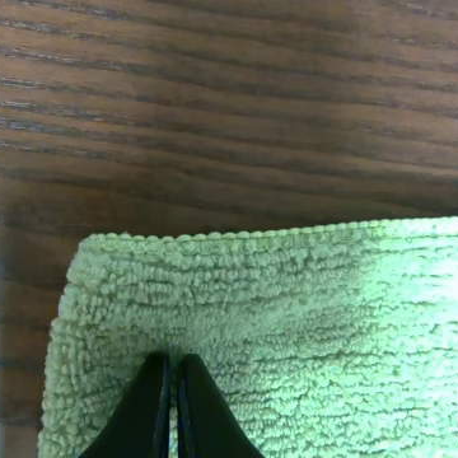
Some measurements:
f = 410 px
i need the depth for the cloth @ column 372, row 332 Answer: The depth is 0.100m.
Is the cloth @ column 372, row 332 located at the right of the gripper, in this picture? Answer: Yes
